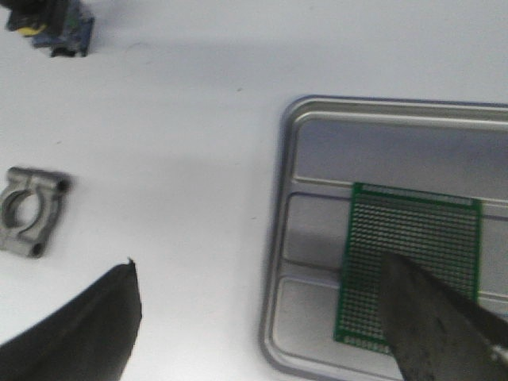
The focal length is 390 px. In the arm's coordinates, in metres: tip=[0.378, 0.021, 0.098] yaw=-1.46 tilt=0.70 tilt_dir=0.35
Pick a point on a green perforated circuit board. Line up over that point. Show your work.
Green perforated circuit board: at (429, 228)
Where the gripper would land: (296, 297)
Error right in the picture ≈ 0.068 m
Error up in the picture ≈ 0.032 m
Picture right, in the arm's axes = (cos(yaw), sin(yaw)) = (cos(-1.46), sin(-1.46)) = (0.111, -0.994)
Picture up, in the arm's axes = (-sin(yaw), cos(yaw)) = (0.994, 0.111)
Move = error right · picture right + error up · picture up = 0.068 · (0.111, -0.994) + 0.032 · (0.994, 0.111) = (0.039, -0.064) m
Goal = tip + move = (0.378, 0.021) + (0.039, -0.064) = (0.417, -0.043) m
Distance to move = √(0.039² + (-0.064)²) = 0.075 m
Lined up to begin with (within 0.02 m)? 0.075 ≥ 0.02, so no
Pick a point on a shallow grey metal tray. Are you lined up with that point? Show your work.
Shallow grey metal tray: at (431, 147)
Where the gripper would land: (296, 297)
Error right in the picture ≈ 0.075 m
Error up in the picture ≈ 0.074 m
Picture right, in the arm's axes = (cos(yaw), sin(yaw)) = (cos(-1.46), sin(-1.46)) = (0.111, -0.994)
Picture up, in the arm's axes = (-sin(yaw), cos(yaw)) = (0.994, 0.111)
Move = error right · picture right + error up · picture up = 0.075 · (0.111, -0.994) + 0.074 · (0.994, 0.111) = (0.082, -0.066) m
Goal = tip + move = (0.378, 0.021) + (0.082, -0.066) = (0.460, -0.045) m
Distance to move = √(0.082² + (-0.066)²) = 0.105 m
Lined up (within 0.02 m)? 0.105 ≥ 0.02, so no
